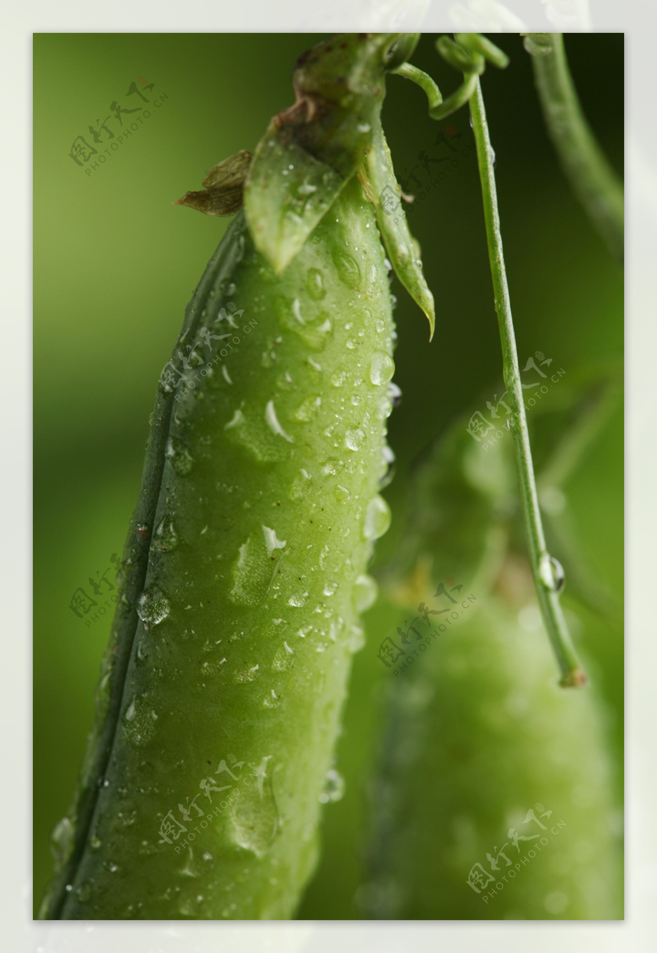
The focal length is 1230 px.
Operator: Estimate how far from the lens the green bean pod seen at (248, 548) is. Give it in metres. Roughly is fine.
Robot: Maybe 0.07 m.
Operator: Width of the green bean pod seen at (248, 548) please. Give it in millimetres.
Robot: About 15 mm across.
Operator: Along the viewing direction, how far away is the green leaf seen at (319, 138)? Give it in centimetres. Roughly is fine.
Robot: It's roughly 7 cm from the lens.
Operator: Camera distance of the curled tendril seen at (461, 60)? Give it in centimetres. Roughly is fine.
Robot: 7 cm from the camera.
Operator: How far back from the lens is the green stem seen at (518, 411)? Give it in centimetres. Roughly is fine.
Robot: I'd estimate 8 cm.
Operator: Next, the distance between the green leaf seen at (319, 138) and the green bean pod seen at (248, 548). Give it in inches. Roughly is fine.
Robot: Straight line: 1 in.
